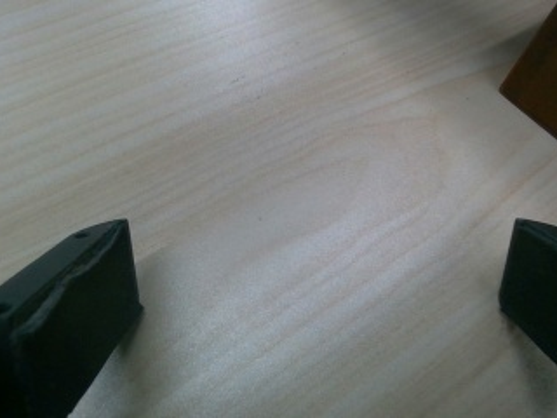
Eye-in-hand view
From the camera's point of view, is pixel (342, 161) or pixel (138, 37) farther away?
Farther: pixel (138, 37)
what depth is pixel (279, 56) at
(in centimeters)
Its depth is about 14.0 centimetres.
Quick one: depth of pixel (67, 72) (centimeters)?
The depth is 13.8 centimetres.
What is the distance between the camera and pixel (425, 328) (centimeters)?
It's roughly 9.5 centimetres from the lens.
